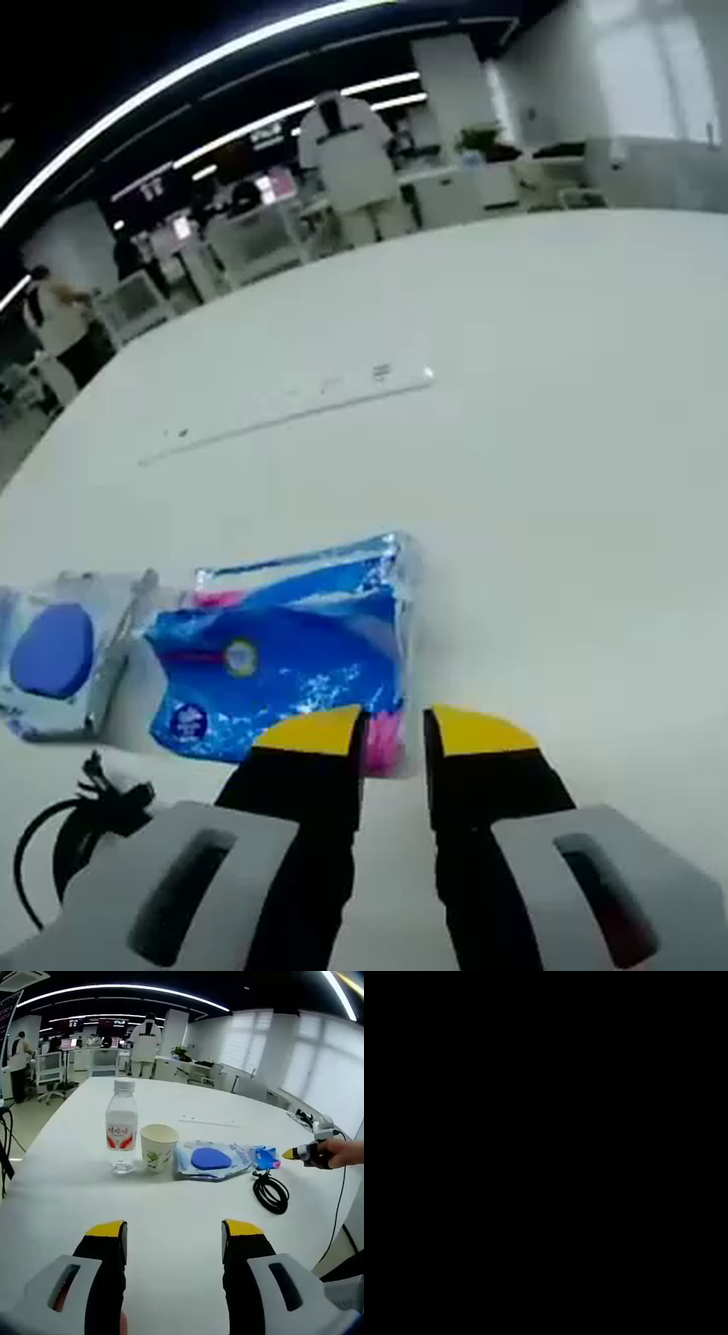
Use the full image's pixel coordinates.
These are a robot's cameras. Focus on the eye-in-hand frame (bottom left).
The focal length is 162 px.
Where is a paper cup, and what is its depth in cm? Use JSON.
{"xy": [158, 1148], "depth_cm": 28.2}
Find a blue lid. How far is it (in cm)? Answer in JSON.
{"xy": [211, 1159], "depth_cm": 38.3}
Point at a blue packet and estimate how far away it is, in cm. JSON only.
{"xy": [264, 1157], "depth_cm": 45.9}
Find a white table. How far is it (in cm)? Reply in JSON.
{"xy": [177, 1206], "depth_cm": 27.2}
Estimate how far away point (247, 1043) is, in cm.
287.3
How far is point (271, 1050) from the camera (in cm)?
231.4
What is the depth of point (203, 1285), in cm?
16.6
